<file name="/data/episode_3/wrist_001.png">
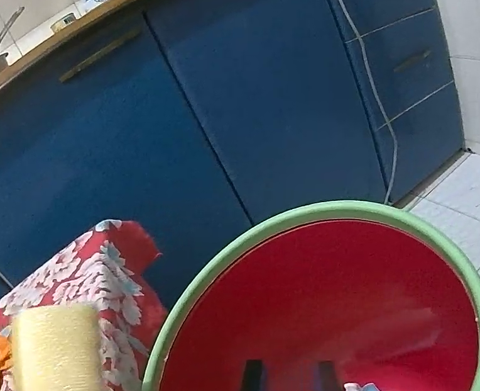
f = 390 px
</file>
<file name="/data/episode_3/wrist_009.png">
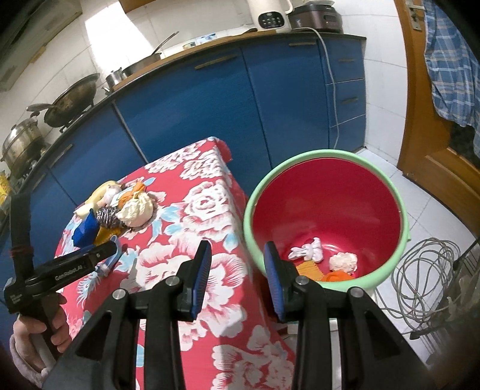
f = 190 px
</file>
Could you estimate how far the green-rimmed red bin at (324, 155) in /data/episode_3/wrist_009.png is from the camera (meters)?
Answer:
0.301
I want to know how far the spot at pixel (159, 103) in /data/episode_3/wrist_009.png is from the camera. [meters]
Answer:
0.510
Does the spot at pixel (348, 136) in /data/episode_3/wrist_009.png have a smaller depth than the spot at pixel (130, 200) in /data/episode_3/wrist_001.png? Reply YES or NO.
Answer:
NO
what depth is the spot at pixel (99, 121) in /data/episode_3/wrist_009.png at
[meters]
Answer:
0.449
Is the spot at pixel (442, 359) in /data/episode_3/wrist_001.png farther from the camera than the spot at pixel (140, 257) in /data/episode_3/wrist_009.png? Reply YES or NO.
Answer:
YES
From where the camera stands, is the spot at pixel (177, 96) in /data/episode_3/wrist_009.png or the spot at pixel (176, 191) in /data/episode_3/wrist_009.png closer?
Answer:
spot at pixel (176, 191) in /data/episode_3/wrist_009.png
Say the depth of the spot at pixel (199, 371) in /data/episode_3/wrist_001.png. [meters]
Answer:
0.300
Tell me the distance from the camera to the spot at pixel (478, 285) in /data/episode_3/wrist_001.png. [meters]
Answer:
0.188
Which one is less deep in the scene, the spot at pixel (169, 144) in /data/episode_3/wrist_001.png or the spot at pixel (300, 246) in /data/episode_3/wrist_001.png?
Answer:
spot at pixel (300, 246) in /data/episode_3/wrist_001.png
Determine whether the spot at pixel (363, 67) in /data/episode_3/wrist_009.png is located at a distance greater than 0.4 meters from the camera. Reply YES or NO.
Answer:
YES
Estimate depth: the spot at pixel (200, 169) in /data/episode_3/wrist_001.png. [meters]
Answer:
0.746
